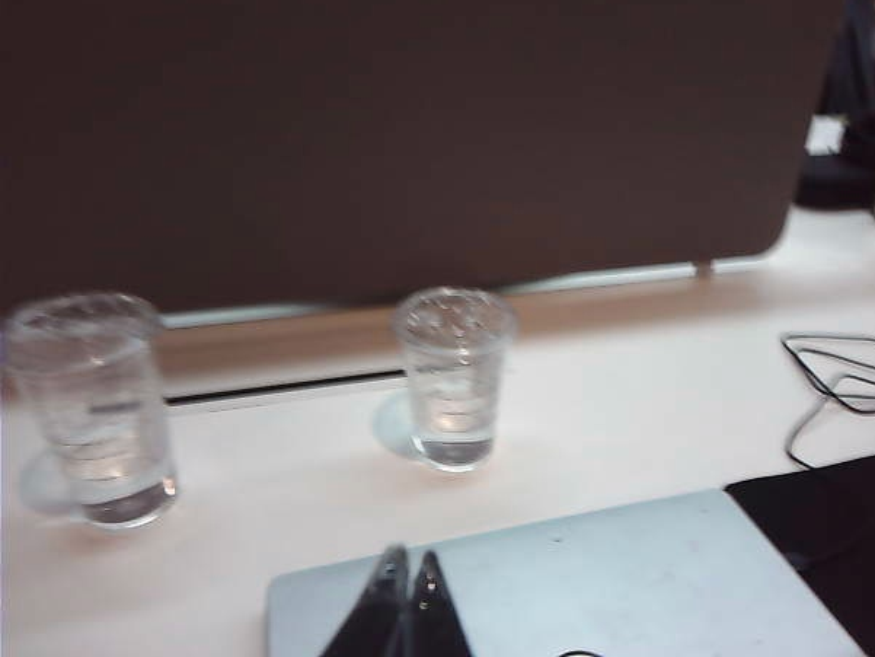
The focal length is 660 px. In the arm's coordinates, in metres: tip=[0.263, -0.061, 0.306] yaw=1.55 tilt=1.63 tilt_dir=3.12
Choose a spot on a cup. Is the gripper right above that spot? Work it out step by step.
Cup: pixel (454, 332)
Going straight down, the gripper lands: below the image
Gap right in the image ≈ -0.012 m
Gap up in the image ≈ 0.356 m
Image right, in the arm's axes = (cos(yaw), sin(yaw)) = (cos(1.55), sin(1.55)) = (0.021, 1.000)
Image up, in the arm's axes = (-sin(yaw), cos(yaw)) = (-1.000, 0.021)
Move = gap right × image right + gap up × image up = -0.012 × (0.021, 1.000) + 0.356 × (-1.000, 0.021) = (-0.356, -0.005) m
New position = tip + move = (0.263, -0.061) + (-0.356, -0.005) = (-0.093, -0.066) m
Length of the move = √((-0.356)² + (-0.005)²) = 0.356 m
Lined up (within 0.02 m)? 0.356 ≥ 0.02, so no
